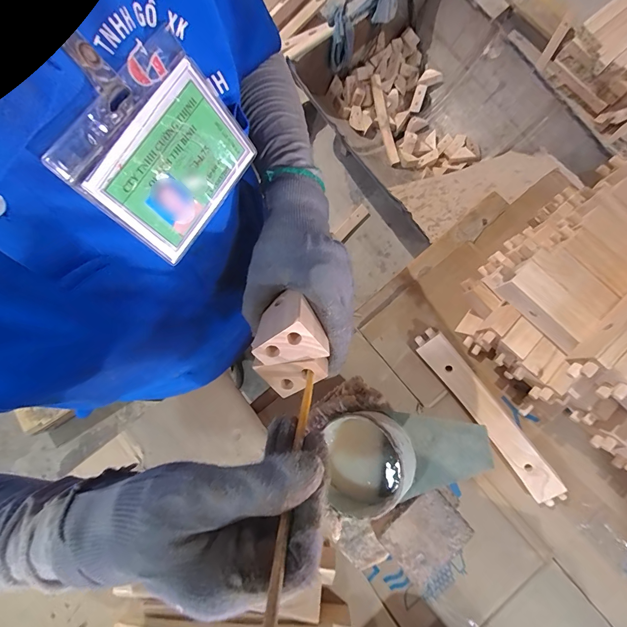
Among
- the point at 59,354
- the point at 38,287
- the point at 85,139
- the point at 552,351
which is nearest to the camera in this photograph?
the point at 85,139

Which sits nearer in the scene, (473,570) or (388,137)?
(473,570)

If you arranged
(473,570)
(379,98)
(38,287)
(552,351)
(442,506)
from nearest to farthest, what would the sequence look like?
(38,287)
(442,506)
(552,351)
(473,570)
(379,98)

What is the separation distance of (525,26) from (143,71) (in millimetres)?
1832

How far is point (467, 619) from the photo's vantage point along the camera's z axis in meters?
0.448

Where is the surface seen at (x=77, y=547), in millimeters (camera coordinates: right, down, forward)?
(-111, 111, 164)

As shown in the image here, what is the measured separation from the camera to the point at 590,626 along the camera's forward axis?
0.443 m

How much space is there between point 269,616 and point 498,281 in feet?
1.255

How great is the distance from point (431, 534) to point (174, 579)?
0.238 metres

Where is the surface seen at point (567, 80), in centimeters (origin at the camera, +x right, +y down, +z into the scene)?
(91.1, -83.4, 124.7)

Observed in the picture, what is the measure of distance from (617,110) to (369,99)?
0.829 metres

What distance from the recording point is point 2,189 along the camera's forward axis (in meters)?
0.165

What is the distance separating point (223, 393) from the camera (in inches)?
19.10

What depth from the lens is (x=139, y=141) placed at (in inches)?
7.48

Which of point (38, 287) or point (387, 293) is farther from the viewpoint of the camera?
point (387, 293)

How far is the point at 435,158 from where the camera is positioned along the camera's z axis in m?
1.233

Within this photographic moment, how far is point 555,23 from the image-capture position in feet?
4.324

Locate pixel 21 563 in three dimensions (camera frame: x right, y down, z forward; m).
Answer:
(-0.146, 0.125, 0.174)

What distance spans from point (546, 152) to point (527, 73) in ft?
0.779

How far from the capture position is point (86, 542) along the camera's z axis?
0.165 metres

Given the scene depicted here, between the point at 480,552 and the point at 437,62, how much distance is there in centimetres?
143.3

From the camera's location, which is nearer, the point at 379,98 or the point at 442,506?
the point at 442,506

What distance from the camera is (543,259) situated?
1.229 feet
